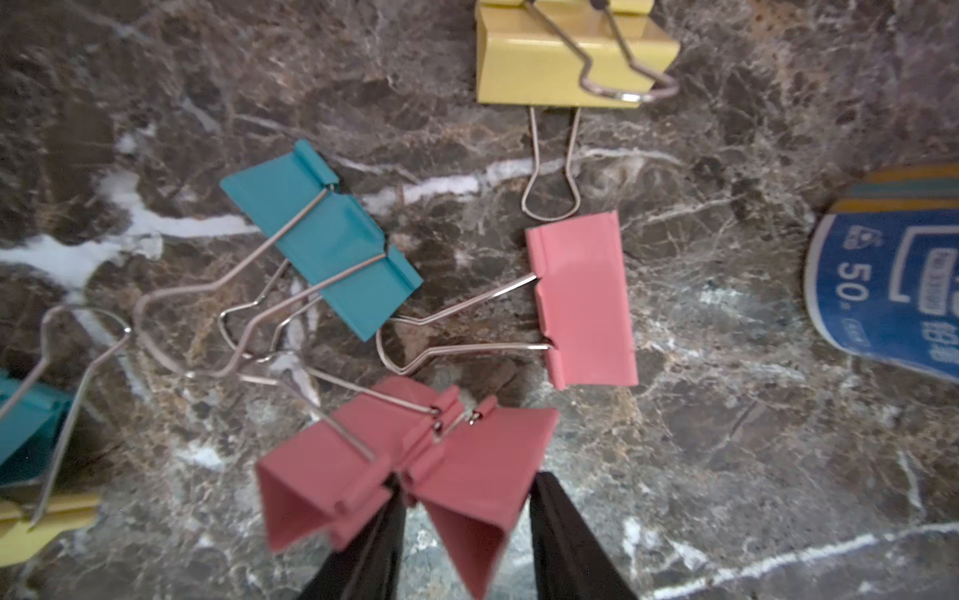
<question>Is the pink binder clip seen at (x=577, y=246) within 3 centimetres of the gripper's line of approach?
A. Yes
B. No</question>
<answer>B. No</answer>
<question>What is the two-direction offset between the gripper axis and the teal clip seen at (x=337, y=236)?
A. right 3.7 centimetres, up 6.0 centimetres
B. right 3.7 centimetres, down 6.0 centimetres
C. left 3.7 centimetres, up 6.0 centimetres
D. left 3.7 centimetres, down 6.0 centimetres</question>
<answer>C. left 3.7 centimetres, up 6.0 centimetres</answer>
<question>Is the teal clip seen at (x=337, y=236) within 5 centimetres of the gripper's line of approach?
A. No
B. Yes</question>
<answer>A. No</answer>
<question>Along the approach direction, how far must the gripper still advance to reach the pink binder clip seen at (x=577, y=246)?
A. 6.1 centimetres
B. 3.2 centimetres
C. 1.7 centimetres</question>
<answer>B. 3.2 centimetres</answer>
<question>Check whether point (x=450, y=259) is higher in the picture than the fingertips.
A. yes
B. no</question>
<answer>A. yes</answer>
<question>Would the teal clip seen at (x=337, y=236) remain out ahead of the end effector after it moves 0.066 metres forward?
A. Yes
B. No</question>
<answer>B. No</answer>
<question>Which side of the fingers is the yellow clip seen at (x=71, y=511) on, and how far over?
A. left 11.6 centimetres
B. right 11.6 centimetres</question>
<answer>A. left 11.6 centimetres</answer>
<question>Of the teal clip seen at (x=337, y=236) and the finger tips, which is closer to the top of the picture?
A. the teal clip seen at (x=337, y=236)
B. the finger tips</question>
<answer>A. the teal clip seen at (x=337, y=236)</answer>
